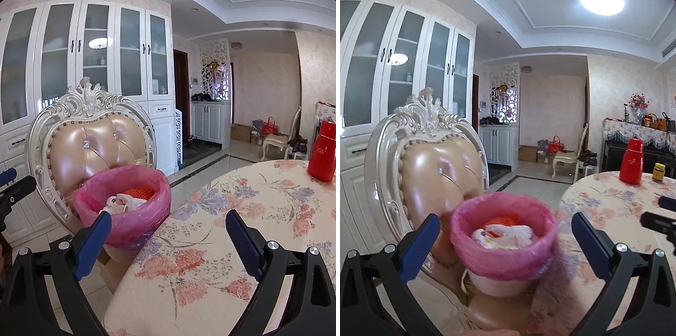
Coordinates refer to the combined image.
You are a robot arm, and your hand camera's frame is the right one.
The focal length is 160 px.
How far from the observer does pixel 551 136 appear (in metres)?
4.118

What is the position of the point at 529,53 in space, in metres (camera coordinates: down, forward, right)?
(-2.292, 2.578, 0.432)

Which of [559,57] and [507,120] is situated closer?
[559,57]

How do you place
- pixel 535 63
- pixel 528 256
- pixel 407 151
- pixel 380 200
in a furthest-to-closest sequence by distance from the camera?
pixel 535 63, pixel 407 151, pixel 528 256, pixel 380 200

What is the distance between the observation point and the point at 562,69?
316.4cm

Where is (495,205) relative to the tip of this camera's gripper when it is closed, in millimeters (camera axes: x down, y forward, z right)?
(70, 320, -34)

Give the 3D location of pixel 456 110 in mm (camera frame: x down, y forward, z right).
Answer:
(-644, 1637, -577)

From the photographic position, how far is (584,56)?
7.331 ft

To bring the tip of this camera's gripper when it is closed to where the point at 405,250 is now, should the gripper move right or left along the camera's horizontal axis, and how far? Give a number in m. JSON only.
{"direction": "left", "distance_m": 0.052}

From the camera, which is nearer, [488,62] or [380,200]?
[380,200]

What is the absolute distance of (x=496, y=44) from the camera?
87.99 inches

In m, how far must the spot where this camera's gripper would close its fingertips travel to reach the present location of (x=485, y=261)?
0.172

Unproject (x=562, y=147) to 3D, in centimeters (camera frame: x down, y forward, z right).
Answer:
(-51.6, 391.3, 138.1)

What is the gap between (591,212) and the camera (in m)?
0.424

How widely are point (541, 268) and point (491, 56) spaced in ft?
11.905

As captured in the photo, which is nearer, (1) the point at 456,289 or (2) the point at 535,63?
(1) the point at 456,289

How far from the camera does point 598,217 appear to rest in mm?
399

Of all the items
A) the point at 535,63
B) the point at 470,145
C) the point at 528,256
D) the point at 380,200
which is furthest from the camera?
the point at 535,63

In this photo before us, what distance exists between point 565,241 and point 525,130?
4.258m

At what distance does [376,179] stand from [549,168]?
3.703 meters

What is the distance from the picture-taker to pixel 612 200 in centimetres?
49.6

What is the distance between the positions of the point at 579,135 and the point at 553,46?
2.326 m

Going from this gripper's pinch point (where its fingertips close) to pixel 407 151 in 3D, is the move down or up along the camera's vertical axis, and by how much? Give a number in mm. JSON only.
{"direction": "up", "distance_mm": 73}

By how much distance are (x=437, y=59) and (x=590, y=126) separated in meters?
2.548

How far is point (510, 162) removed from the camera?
3397mm

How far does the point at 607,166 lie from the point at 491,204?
2.282 metres

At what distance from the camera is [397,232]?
20.1cm
